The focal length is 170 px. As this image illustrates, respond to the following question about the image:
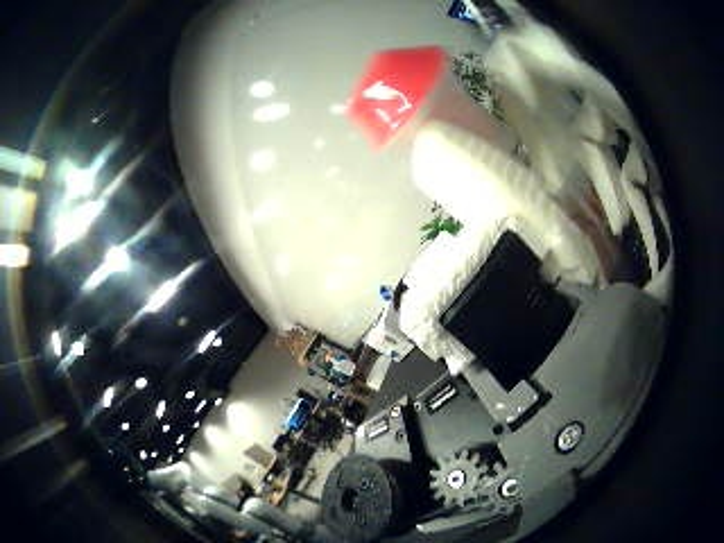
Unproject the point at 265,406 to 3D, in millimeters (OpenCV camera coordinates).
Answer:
(-2818, 4153, 3846)

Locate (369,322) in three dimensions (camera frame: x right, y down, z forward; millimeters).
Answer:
(94, 480, 1491)

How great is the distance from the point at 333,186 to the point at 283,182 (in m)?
0.348

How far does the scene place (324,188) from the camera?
80.6 centimetres

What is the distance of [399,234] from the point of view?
0.796 metres

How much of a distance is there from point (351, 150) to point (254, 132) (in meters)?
0.632

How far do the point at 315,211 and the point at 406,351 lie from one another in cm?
86.3

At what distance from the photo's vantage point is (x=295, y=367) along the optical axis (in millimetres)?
4882

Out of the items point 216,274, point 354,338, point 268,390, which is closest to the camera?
point 354,338

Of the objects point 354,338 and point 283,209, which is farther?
point 354,338

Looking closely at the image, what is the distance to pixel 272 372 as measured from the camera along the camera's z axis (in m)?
4.633

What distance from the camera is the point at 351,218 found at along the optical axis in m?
0.860

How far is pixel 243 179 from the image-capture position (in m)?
1.013

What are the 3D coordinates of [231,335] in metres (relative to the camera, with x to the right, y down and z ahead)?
(-3.670, 1.944, 4.029)

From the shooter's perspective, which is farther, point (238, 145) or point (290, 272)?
point (290, 272)

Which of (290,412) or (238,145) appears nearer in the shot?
(238,145)

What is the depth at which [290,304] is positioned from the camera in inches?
85.16

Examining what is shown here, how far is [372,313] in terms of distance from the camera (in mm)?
1373

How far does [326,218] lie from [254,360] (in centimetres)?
613.5

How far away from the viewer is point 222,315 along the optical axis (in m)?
3.559

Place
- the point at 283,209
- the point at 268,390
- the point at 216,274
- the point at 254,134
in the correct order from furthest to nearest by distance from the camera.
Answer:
the point at 268,390, the point at 216,274, the point at 283,209, the point at 254,134

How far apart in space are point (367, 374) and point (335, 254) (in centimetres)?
110.7

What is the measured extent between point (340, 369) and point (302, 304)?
894mm
